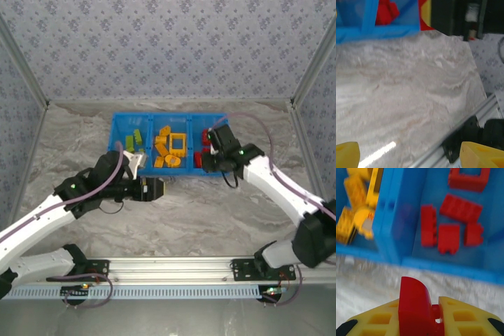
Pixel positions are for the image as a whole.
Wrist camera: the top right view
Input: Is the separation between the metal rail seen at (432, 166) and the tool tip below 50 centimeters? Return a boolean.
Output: true
